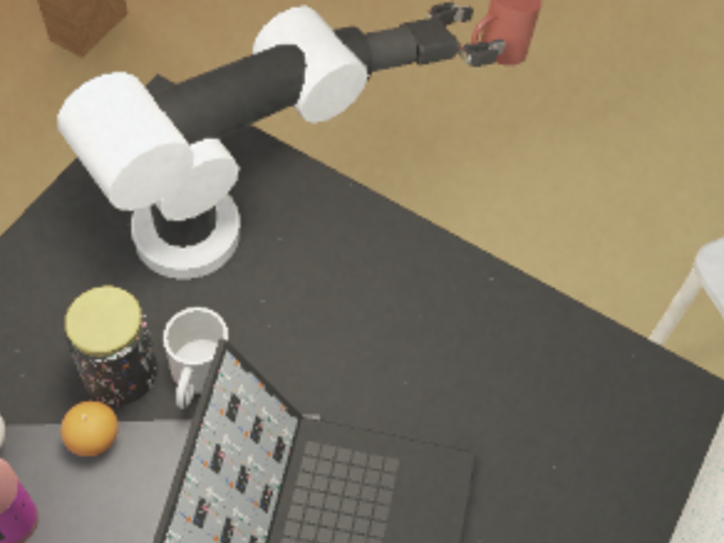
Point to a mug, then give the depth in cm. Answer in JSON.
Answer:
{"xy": [192, 345], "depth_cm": 139.2}

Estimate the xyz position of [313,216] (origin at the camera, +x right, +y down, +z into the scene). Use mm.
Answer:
(-64, -75, 1492)

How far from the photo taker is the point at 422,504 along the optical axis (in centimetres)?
130.2

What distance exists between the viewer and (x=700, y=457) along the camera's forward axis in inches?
53.33

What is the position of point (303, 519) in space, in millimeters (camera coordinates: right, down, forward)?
(-63, 279, 1289)

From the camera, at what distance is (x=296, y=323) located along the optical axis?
141.7cm

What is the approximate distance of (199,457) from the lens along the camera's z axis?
3.782ft

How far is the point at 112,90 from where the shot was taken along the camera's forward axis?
1198 mm

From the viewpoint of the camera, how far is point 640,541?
51.31 inches

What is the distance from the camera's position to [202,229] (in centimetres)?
140.0

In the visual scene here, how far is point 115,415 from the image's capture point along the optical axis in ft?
4.32

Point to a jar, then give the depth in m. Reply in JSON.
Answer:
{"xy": [110, 345], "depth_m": 1.227}
